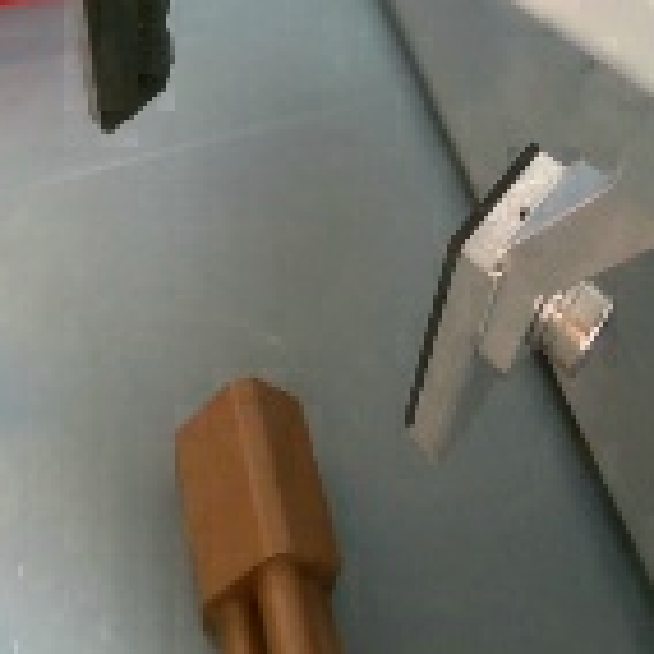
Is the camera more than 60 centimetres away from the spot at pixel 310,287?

no

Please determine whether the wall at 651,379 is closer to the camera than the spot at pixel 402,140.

yes

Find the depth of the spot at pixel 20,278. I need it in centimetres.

approx. 24.6 centimetres

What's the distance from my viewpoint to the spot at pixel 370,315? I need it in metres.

approx. 0.263 metres

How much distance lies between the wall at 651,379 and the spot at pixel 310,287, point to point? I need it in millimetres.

approx. 112 millimetres

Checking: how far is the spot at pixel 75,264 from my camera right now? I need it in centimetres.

approx. 25.2 centimetres

